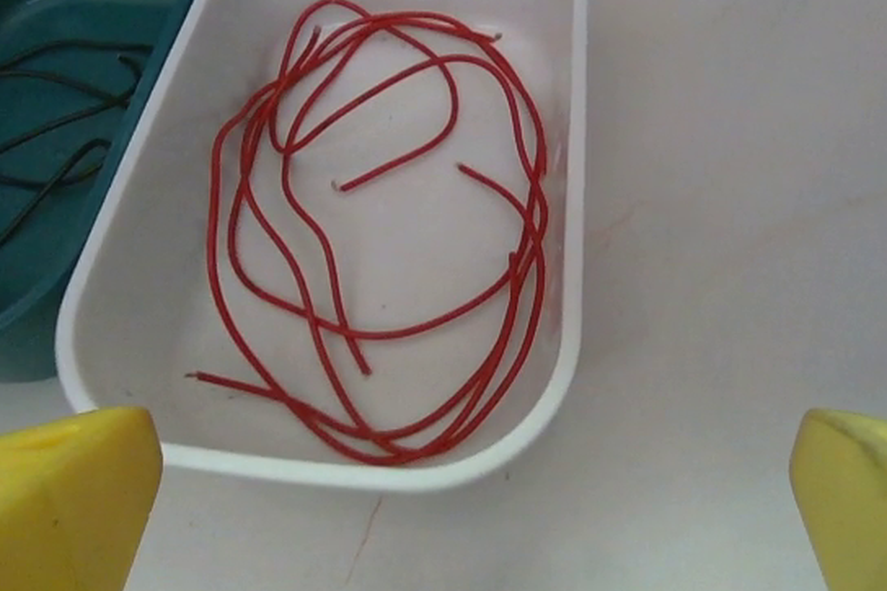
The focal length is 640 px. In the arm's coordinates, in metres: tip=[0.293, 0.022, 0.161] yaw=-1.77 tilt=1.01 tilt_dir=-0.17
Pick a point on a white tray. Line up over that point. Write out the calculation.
White tray: pixel (576, 151)
Spot straight below the gripper: (491, 530)
Offset right in the image ≈ 0.030 m
Offset up in the image ≈ 0.113 m
Image right, in the arm's axes = (cos(yaw), sin(yaw)) = (cos(-1.77), sin(-1.77)) = (-0.198, -0.980)
Image up, in the arm's axes = (-sin(yaw), cos(yaw)) = (0.980, -0.198)
Move = offset right * image right + offset up * image up = 0.030 * (-0.198, -0.980) + 0.113 * (0.980, -0.198) = (0.105, -0.052) m
Target = tip + move = (0.293, 0.022) + (0.105, -0.052) = (0.398, -0.030) m
Length of the move = sqrt(0.105^2 + (-0.052)^2) = 0.117 m
Already lined up (within 0.02 m)? 0.117 >= 0.02, so no
